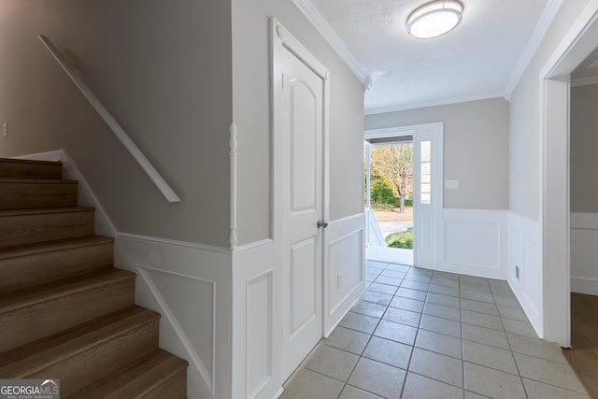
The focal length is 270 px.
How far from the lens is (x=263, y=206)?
146 centimetres

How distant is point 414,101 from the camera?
12.6 feet

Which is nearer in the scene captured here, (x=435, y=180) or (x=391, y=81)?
(x=391, y=81)

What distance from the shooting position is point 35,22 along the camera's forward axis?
7.45 ft

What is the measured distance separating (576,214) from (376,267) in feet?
7.74

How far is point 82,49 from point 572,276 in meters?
5.17

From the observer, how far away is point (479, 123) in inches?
141

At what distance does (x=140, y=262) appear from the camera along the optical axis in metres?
1.61

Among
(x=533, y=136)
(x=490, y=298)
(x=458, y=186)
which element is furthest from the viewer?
(x=458, y=186)

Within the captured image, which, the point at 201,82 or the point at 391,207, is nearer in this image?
the point at 201,82

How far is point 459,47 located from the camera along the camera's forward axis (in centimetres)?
238

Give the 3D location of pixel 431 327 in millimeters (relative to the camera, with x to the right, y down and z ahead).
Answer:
(1127, 1091, 2281)

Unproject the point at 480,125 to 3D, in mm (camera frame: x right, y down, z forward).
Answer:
(2432, -988, 3582)

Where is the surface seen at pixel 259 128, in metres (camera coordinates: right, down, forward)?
(-0.21, -0.38, 1.43)

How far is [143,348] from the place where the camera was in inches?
56.6

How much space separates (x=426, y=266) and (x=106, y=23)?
4.36 meters

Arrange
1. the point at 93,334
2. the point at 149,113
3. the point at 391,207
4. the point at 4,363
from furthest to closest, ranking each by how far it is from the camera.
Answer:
the point at 391,207 > the point at 149,113 > the point at 93,334 > the point at 4,363

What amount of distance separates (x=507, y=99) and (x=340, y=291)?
325 cm

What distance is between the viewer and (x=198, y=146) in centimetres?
135

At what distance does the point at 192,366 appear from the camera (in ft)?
4.55

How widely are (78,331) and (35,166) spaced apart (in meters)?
1.48

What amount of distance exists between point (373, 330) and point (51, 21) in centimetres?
360
